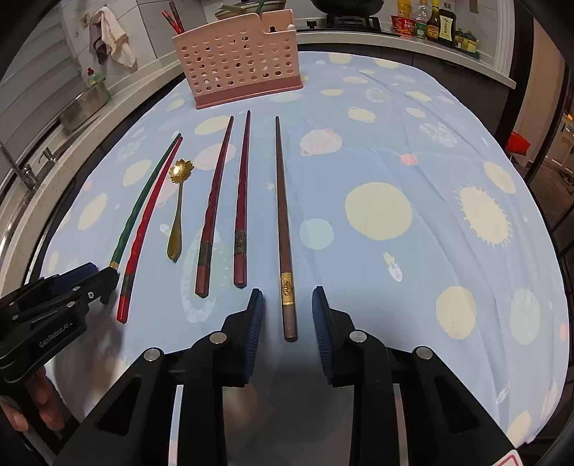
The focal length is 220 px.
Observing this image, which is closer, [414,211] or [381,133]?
[414,211]

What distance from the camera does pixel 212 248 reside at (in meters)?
0.152

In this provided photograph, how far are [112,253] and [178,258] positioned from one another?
0.090 metres

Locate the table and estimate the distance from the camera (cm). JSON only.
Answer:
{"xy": [394, 151], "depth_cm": 18.5}

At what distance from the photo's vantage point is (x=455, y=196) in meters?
0.149

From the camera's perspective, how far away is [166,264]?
15.1 cm

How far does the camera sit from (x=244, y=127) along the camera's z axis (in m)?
0.238

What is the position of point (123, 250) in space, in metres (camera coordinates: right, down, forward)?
(-0.152, 0.009, 0.165)

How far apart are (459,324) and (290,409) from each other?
11.1 centimetres

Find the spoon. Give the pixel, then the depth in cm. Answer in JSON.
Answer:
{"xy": [178, 208], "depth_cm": 18.1}

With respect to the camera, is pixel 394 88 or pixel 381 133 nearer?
pixel 381 133

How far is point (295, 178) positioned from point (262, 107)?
16.4cm

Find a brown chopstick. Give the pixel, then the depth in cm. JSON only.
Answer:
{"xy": [283, 222], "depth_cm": 15.6}

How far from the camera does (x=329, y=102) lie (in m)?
0.253

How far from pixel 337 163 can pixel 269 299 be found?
127 mm

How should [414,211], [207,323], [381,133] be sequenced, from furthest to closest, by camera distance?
[381,133]
[414,211]
[207,323]

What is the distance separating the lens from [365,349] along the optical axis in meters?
0.068

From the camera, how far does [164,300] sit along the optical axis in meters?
0.134

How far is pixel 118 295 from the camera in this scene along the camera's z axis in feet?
0.461

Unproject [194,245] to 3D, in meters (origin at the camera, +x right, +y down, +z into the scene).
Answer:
(-0.070, 0.003, 0.156)
